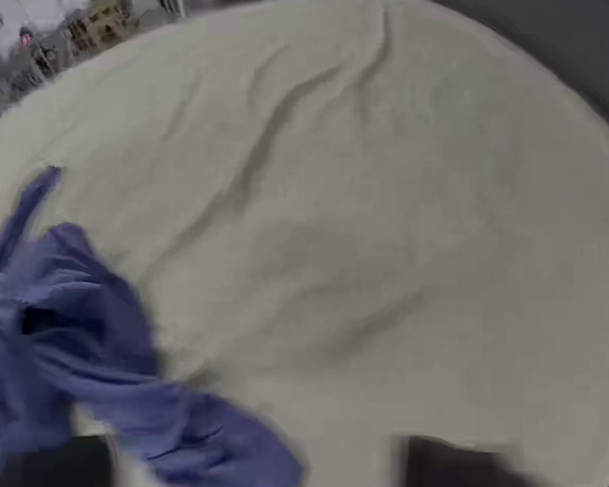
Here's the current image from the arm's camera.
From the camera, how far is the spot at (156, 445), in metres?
Around 0.145 m

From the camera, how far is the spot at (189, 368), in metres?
Around 0.183 m

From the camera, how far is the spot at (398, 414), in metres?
Around 0.167 m

